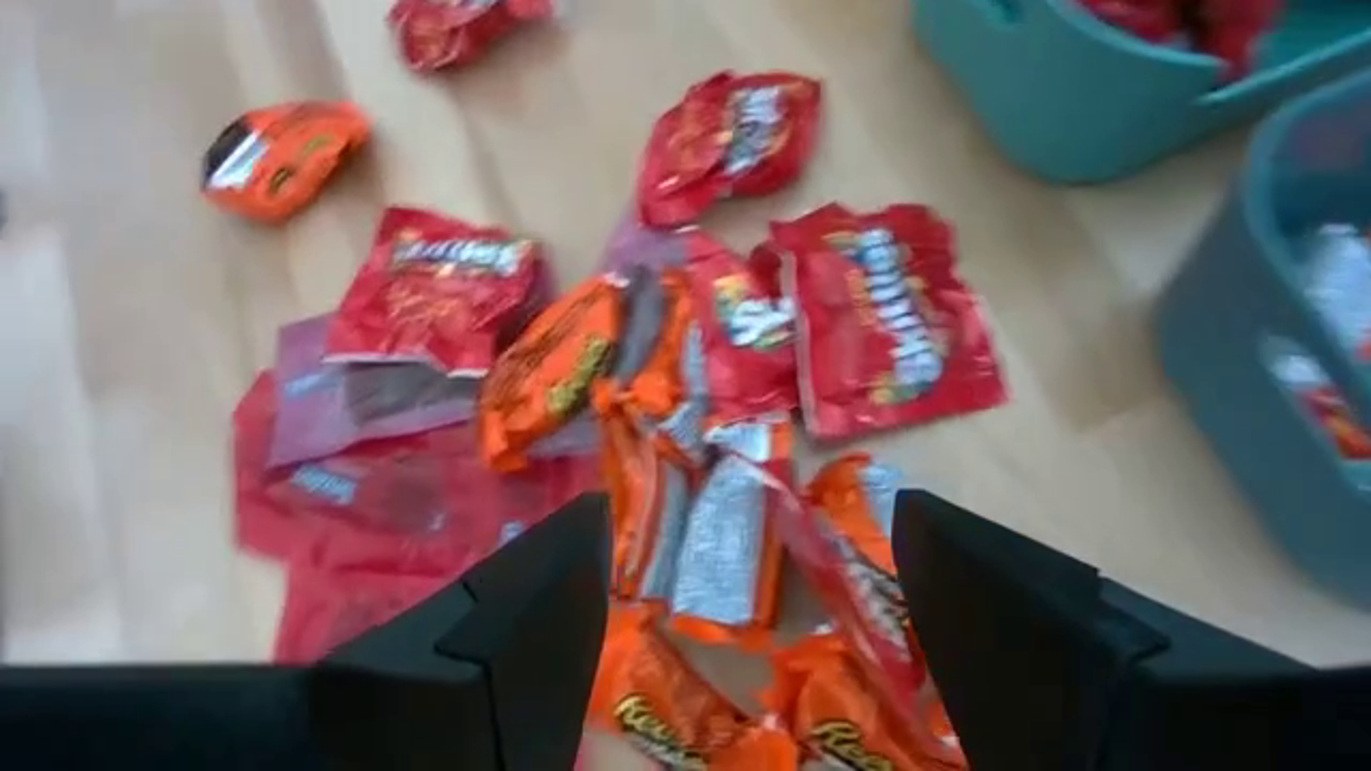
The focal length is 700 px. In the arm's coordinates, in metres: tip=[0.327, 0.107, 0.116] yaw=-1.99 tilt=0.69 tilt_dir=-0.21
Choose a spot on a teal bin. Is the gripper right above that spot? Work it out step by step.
Teal bin: pixel (1093, 99)
Where the gripper would land: (781, 556)
Gap right in the picture ≈ 0.098 m
Gap up in the picture ≈ 0.129 m
Picture right, in the arm's axes = (cos(yaw), sin(yaw)) = (cos(-1.99), sin(-1.99)) = (-0.407, -0.913)
Picture up, in the arm's axes = (-sin(yaw), cos(yaw)) = (0.913, -0.407)
Move = gap right * picture right + gap up * picture up = 0.098 * (-0.407, -0.913) + 0.129 * (0.913, -0.407) = (0.078, -0.142) m
New position = tip + move = (0.327, 0.107) + (0.078, -0.142) = (0.405, -0.035) m
Length of the move = sqrt(0.078^2 + (-0.142)^2) = 0.162 m
Lined up (within 0.02 m)? 0.162 >= 0.02, so no
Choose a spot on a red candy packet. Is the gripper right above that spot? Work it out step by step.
Red candy packet: pixel (731, 146)
Where the gripper would land: (781, 556)
Gap right in the picture ≈ -0.013 m
Gap up in the picture ≈ 0.151 m
Picture right, in the arm's axes = (cos(yaw), sin(yaw)) = (cos(-1.99), sin(-1.99)) = (-0.407, -0.913)
Picture up, in the arm's axes = (-sin(yaw), cos(yaw)) = (0.913, -0.407)
Move = gap right * picture right + gap up * picture up = -0.013 * (-0.407, -0.913) + 0.151 * (0.913, -0.407) = (0.143, -0.050) m
New position = tip + move = (0.327, 0.107) + (0.143, -0.050) = (0.470, 0.057) m
Length of the move = sqrt(0.143^2 + (-0.050)^2) = 0.151 m
Lined up (within 0.02 m)? 0.151 >= 0.02, so no
